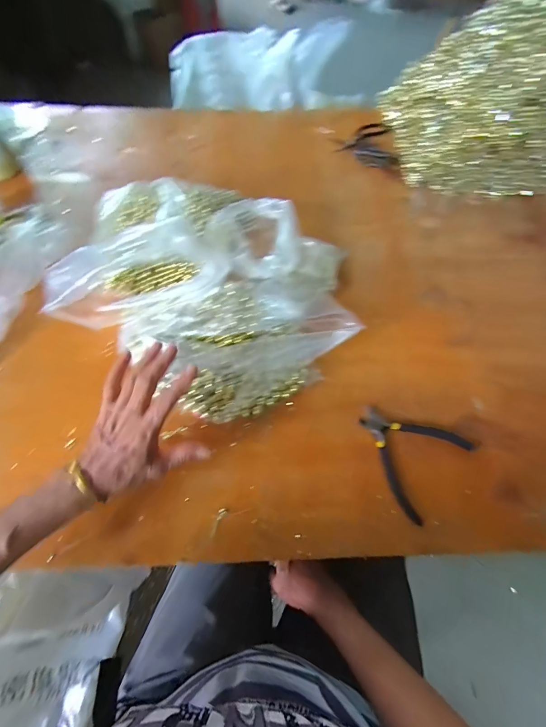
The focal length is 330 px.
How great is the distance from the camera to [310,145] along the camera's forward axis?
71.6cm

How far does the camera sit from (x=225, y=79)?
1.144m

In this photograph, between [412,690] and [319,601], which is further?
[319,601]

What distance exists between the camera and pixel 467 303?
0.531 m

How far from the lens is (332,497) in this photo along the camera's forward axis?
1.360ft

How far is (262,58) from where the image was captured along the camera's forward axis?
1127mm

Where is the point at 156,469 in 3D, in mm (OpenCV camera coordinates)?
(-121, 110, 338)

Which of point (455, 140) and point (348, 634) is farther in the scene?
point (455, 140)

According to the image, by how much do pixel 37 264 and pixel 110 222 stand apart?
0.422 feet

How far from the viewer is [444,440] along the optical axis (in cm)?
43.8

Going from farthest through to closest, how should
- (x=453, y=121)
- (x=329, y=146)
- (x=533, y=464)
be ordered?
(x=329, y=146)
(x=453, y=121)
(x=533, y=464)

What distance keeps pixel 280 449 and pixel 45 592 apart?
0.658 m

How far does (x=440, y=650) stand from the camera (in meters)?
0.852

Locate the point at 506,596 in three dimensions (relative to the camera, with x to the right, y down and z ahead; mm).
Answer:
(633, 632, 882)

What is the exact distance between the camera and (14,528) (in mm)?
285

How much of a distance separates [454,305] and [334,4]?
2534mm

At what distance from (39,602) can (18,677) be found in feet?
0.371

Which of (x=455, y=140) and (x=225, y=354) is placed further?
(x=455, y=140)

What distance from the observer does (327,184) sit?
2.213 ft

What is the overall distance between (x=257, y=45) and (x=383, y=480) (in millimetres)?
1459

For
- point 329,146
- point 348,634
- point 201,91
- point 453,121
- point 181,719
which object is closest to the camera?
point 181,719

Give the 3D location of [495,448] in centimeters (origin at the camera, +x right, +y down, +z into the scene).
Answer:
(29.2, 11.2, 42.8)

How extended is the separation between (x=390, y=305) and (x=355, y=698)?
0.504m
